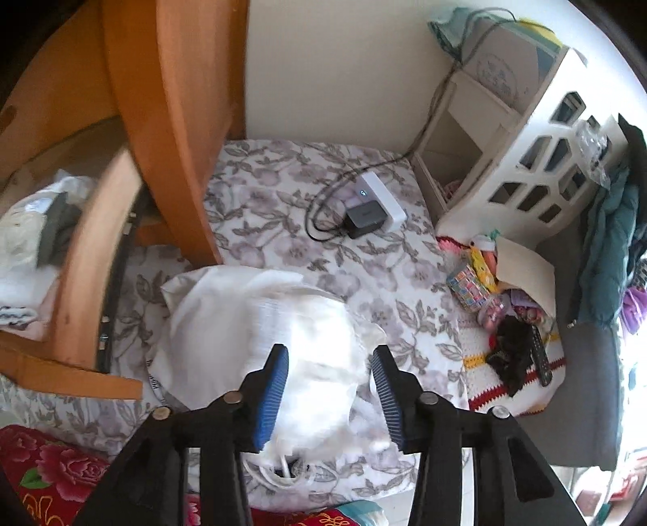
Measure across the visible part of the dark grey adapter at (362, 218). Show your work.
Actual span ~ 8.1 cm
Edge pixels: (341, 228), (384, 210)
Apparent span = sqrt((384 - 341)**2 + (228 - 210)**2) = 47 px
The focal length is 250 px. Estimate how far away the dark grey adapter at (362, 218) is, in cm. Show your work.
Depth = focal length * actual span / apparent span = 250 * 8.1 / 47 = 43.1 cm
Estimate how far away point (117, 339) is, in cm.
27.8
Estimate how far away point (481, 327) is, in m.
0.41
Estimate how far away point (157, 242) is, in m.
0.27
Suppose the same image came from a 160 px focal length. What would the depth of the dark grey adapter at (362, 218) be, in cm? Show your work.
Depth = focal length * actual span / apparent span = 160 * 8.1 / 47 = 27.6 cm
